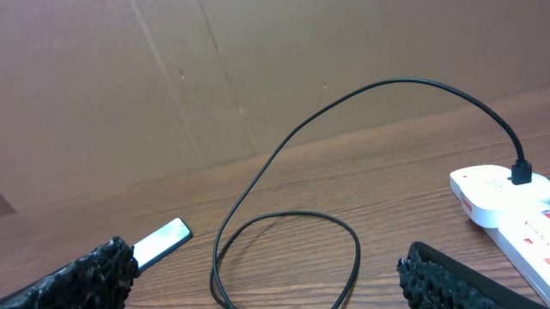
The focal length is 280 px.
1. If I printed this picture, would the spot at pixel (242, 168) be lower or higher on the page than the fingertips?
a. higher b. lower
a
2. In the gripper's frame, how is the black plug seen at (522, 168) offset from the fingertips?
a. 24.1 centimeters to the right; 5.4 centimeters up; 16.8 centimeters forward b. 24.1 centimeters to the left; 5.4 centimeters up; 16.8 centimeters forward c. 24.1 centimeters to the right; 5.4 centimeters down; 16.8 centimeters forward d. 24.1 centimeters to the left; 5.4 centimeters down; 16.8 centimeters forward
c
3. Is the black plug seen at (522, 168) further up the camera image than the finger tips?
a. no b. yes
b
